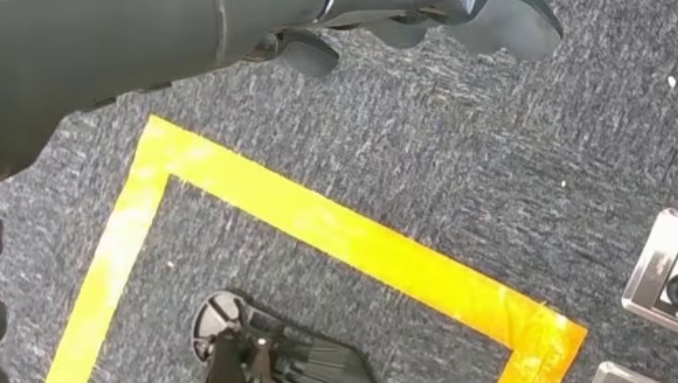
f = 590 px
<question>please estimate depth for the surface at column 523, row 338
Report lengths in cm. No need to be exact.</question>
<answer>62</answer>
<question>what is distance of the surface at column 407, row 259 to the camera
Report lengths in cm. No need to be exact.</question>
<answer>67</answer>
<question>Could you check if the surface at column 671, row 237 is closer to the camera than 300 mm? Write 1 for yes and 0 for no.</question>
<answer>0</answer>
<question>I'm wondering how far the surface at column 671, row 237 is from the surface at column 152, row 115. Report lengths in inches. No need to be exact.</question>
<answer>25</answer>
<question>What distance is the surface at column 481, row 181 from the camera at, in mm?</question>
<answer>640</answer>
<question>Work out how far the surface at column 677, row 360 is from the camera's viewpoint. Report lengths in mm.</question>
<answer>568</answer>
